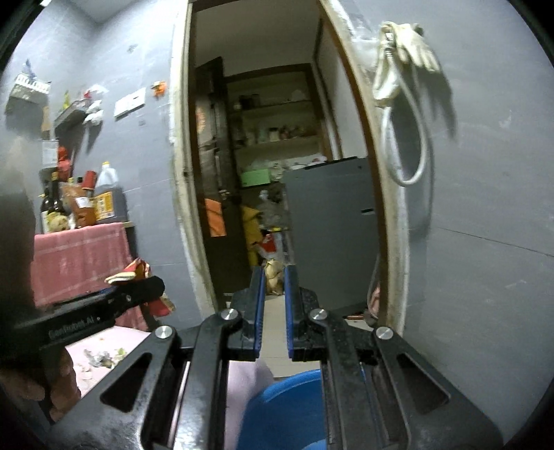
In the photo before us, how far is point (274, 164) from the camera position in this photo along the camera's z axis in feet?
6.197

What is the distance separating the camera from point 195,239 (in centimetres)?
69.5

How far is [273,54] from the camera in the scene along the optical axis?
1.564 m

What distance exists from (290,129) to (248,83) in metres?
0.676

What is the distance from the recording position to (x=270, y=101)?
1.857 metres

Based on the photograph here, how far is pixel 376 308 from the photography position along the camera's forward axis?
0.954m

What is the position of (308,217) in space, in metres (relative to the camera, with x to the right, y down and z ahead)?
(0.169, -0.009, 1.007)

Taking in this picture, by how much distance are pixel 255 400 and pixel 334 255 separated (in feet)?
2.804

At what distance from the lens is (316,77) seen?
5.524ft

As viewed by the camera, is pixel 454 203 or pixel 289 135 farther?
pixel 289 135

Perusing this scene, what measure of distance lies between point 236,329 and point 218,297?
2.550 ft

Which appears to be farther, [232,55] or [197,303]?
[232,55]

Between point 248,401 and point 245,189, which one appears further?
point 245,189

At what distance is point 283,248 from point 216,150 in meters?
0.892

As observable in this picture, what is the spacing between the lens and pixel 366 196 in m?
1.004

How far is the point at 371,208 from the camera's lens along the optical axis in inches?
39.61

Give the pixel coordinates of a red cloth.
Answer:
(79, 259)

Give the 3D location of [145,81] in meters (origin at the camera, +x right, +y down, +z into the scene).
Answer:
(-0.534, -0.580, 0.628)

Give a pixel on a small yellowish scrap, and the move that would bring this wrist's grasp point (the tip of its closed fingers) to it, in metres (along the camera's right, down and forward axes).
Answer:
(273,271), offset (-0.001, -0.006, -0.005)
